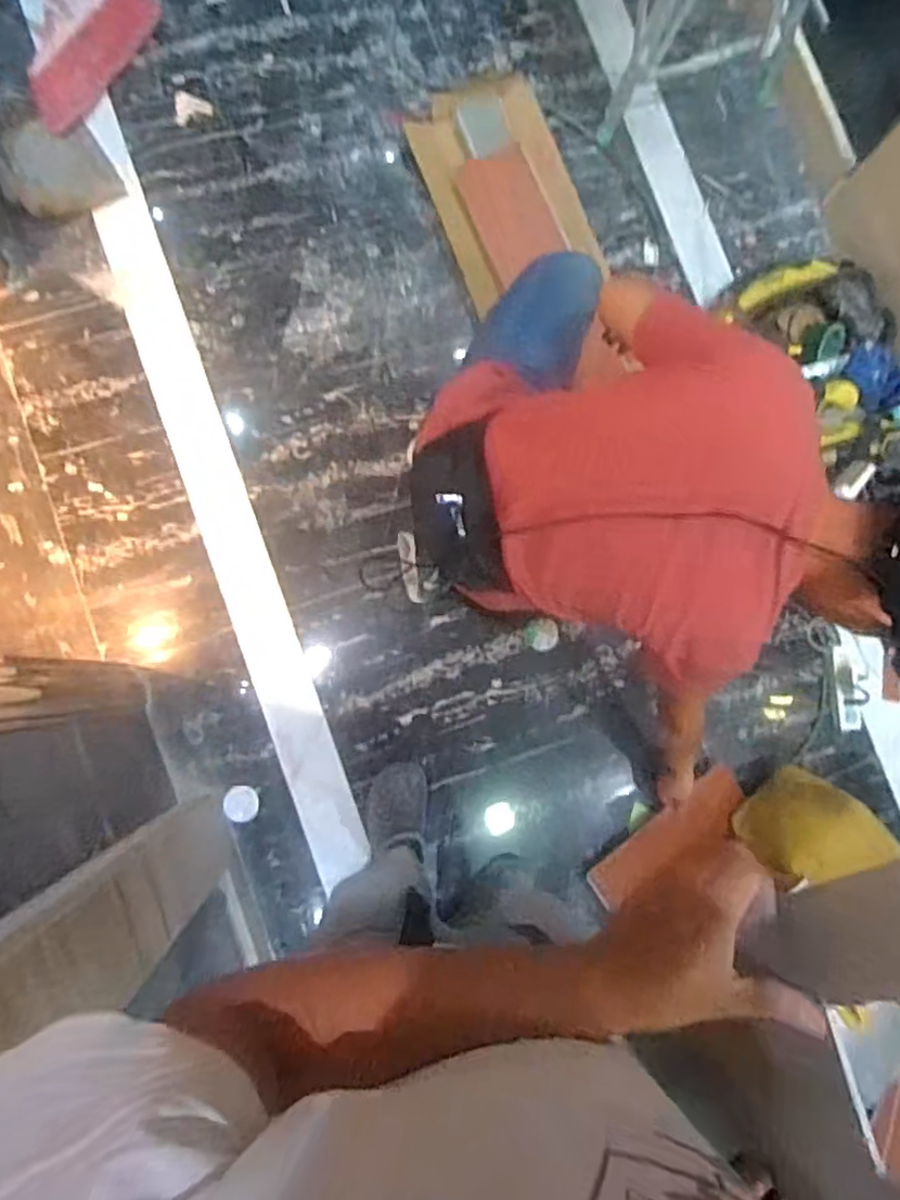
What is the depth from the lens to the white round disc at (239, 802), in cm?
146.9
